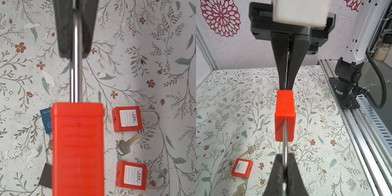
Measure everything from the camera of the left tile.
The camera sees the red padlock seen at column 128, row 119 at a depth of 35 cm.
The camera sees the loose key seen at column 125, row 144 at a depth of 36 cm.
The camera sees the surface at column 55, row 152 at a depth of 7 cm.
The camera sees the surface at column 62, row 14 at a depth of 9 cm.
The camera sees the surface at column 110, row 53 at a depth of 40 cm.
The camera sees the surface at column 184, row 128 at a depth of 40 cm.
